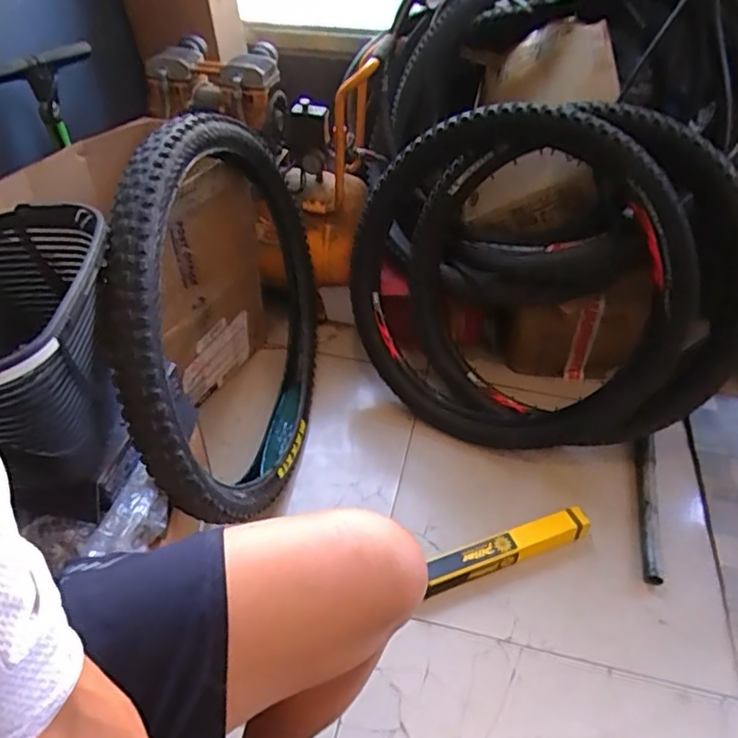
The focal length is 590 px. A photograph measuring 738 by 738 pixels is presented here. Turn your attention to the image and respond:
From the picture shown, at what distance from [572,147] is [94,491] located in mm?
920

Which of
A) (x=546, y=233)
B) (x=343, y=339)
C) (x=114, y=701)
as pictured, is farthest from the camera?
(x=343, y=339)

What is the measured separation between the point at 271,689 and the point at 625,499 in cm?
88.4

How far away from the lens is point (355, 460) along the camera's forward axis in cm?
123.8

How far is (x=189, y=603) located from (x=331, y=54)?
1.383 metres

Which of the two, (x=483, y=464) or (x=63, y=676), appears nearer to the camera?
(x=63, y=676)

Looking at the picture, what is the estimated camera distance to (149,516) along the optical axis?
77.6 cm

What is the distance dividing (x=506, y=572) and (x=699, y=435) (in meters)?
0.553

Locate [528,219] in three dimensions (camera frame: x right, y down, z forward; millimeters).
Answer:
(327, -306, 1216)

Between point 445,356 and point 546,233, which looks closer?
point 546,233

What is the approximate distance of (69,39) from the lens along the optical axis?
1.099 meters

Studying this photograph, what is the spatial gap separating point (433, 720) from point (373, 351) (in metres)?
0.716

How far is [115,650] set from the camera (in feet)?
1.416

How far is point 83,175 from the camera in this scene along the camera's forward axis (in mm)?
1097

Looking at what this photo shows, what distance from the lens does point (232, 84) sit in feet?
3.989

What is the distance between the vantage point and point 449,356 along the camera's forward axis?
1.390 metres

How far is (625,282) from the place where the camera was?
3.987 ft

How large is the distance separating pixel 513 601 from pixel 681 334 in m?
0.612

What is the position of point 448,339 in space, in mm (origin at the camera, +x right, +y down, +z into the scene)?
(185, -70, 1387)

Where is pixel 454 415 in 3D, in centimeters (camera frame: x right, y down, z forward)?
(18.0, 9.8, 125.0)

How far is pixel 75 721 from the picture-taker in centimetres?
34.6

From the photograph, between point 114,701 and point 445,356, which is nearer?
point 114,701

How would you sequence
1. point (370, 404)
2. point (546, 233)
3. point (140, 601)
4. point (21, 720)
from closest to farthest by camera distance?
point (21, 720) < point (140, 601) < point (546, 233) < point (370, 404)
